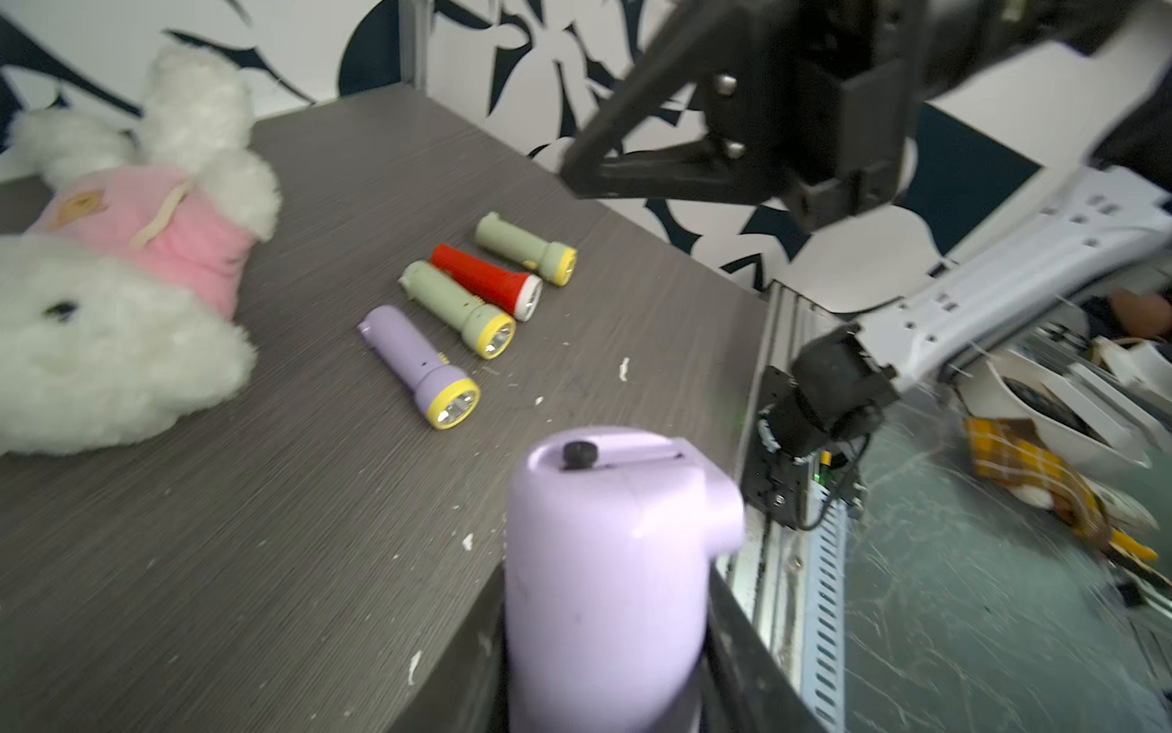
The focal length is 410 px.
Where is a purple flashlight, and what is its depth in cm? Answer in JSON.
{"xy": [441, 385], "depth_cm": 33.5}
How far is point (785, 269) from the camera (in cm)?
70.1
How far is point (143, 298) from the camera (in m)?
0.248
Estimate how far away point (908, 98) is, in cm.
11.7
